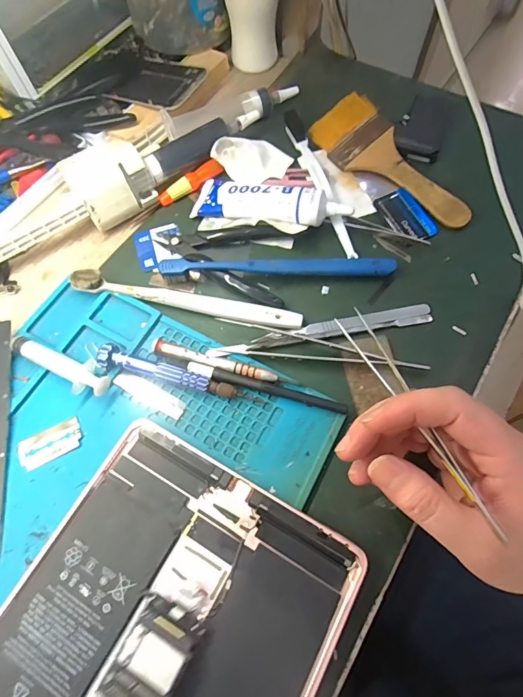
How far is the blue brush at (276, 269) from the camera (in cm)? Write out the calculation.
Opposite edges: (157, 267), (396, 267)
Physical size across the line of sight ≈ 19.2 cm
Size in the image = 396 − 157 = 239 px
Focal length ≈ 400 px
Distance from the camera = focal length × physical size ÷ size in the image = 400 × 19.2 ÷ 239 = 32.1 cm
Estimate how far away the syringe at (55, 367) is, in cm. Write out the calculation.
Opposite edges: (11, 340), (107, 389)
Physical size across the line of sight ≈ 7.8 cm
Size in the image = √((107 − 11)² + (389 − 340)²) = 108 px
Distance from the camera = focal length × physical size ÷ size in the image = 400 × 7.8 ÷ 108 = 28.9 cm
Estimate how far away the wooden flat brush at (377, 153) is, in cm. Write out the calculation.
Opposite edges: (334, 106), (458, 229)
Physical size across the line of sight ≈ 15.6 cm
Size in the image = √((458 − 334)² + (229 − 106)²) = 175 px
Distance from the camera = focal length × physical size ÷ size in the image = 400 × 15.6 ÷ 175 = 35.7 cm
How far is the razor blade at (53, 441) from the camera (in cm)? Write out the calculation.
Opposite edges: (18, 460), (81, 431)
Physical size across the line of sight ≈ 4.8 cm
Size in the image = √((81 − 18)² + (460 − 431)²) = 69 px
Distance from the camera = focal length × physical size ÷ size in the image = 400 × 4.8 ÷ 69 = 27.8 cm
